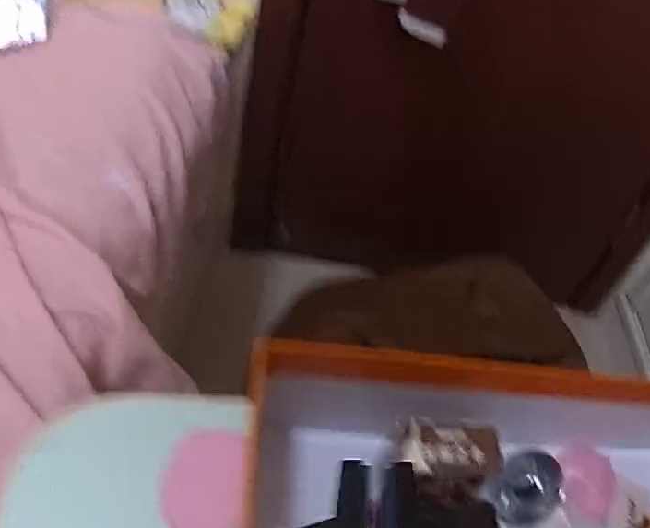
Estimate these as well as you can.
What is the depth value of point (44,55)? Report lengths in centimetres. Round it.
62
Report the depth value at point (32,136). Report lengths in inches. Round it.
20
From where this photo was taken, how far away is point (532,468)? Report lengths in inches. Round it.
10
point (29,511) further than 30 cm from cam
no
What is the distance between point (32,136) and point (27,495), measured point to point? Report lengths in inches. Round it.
16
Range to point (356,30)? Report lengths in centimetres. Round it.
77
